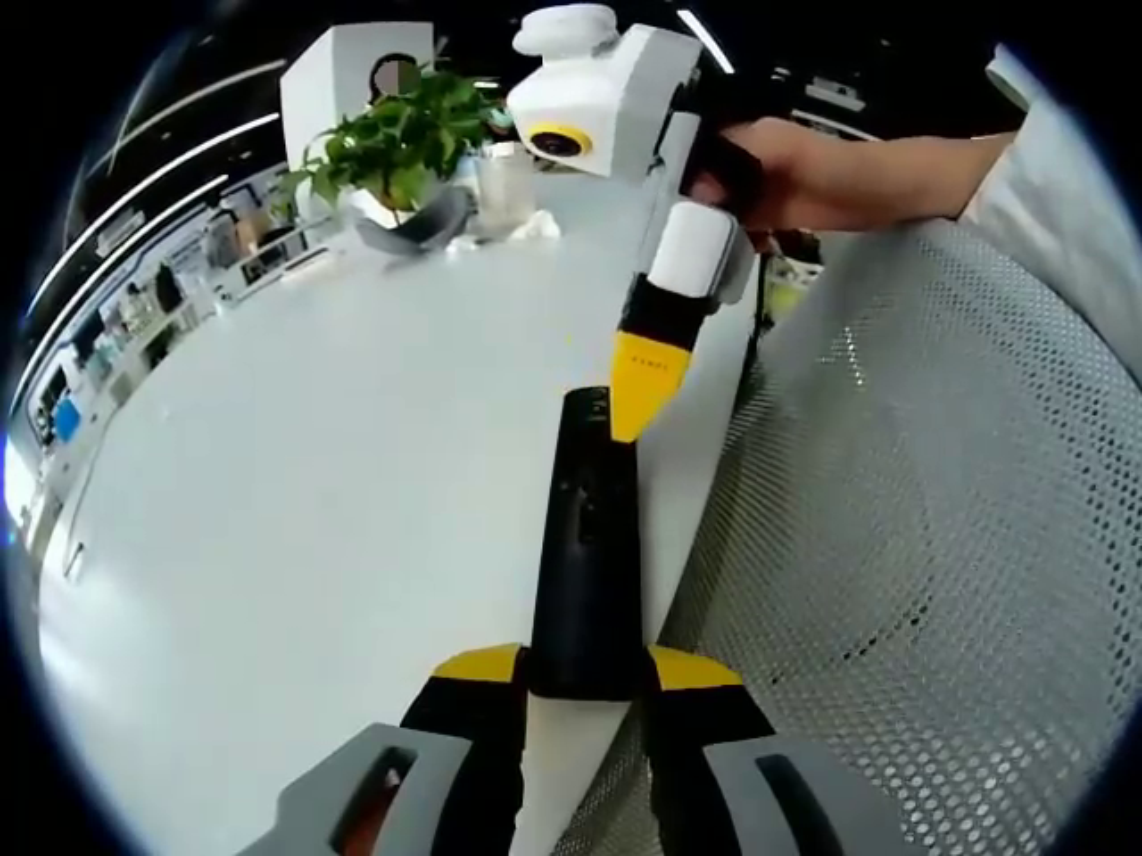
**Question:** Let me know whether the long black remote control exceeds 50 millimeters in width.
**Answer:** no

**Question:** which one is more distant the long black remote control or the cup
Tell me briefly.
**Answer:** The more distant is the cup.

**Question:** depth from camera for the white table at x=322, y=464
Tell me briefly.
**Answer:** Depth: 190 millimeters.

